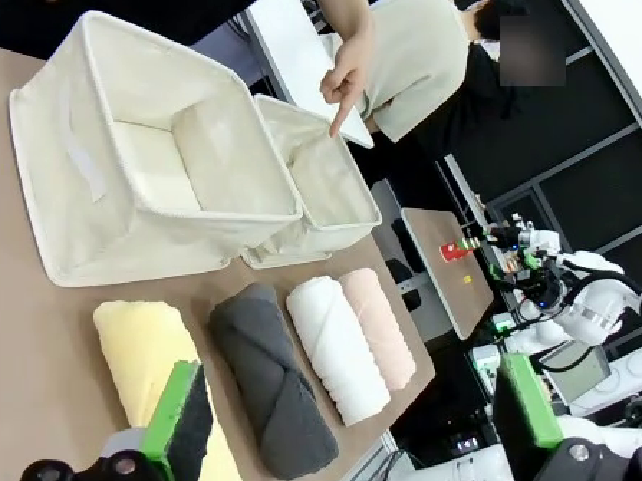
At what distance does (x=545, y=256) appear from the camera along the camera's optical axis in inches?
44.77

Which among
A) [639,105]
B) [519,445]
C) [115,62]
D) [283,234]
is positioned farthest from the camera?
[639,105]

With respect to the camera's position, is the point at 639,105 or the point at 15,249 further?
the point at 639,105

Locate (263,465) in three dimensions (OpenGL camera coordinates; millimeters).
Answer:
(-64, -246, -534)

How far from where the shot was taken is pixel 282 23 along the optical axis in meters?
1.48

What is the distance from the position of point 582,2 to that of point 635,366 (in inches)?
120.88

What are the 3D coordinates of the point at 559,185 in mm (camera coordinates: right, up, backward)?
(2035, 461, -4129)

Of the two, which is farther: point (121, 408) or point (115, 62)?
point (115, 62)

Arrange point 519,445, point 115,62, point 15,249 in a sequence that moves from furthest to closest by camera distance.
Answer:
1. point 115,62
2. point 15,249
3. point 519,445

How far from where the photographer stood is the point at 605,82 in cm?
379.2

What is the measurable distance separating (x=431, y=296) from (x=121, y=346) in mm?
1955

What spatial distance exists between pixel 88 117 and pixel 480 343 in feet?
6.51

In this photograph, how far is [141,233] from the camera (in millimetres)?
411

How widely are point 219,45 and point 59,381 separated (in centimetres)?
245.2

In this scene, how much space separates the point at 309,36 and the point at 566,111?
3169 mm

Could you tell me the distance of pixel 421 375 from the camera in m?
1.08

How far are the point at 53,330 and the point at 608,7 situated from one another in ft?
14.51

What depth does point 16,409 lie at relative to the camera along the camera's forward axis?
0.33m

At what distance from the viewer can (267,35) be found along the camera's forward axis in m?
1.30

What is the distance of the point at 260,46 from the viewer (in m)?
1.26

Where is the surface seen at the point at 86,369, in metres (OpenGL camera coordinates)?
(-0.201, -0.111, -0.409)

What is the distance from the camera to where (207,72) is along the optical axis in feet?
1.97

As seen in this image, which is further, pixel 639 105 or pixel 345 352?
pixel 639 105
